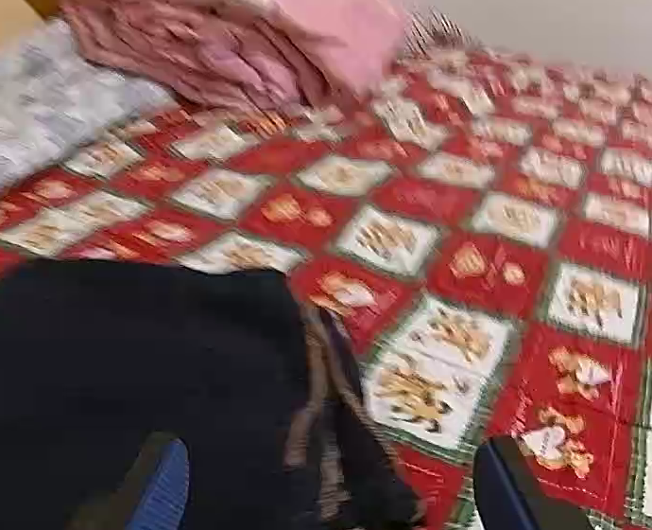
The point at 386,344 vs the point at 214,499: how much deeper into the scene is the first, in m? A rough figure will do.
0.19 meters behind.
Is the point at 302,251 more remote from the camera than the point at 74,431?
yes
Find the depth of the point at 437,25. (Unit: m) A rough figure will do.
I'd estimate 1.29 meters.
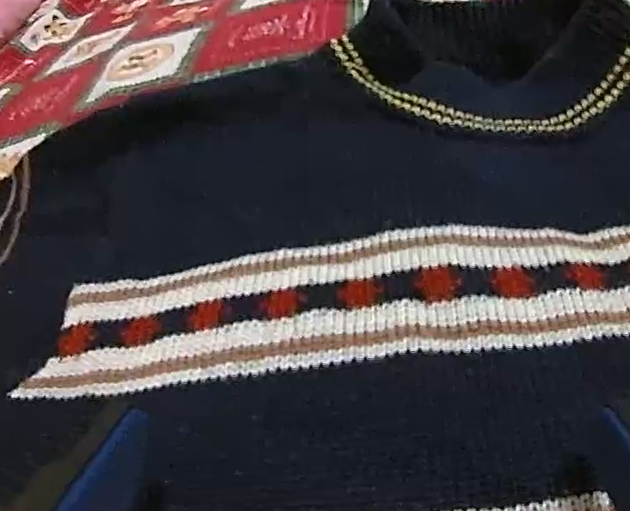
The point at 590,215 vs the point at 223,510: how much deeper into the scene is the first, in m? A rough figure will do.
0.04 meters behind.
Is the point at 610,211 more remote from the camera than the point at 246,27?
no
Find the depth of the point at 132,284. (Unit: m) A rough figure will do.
I'd estimate 0.18 meters.
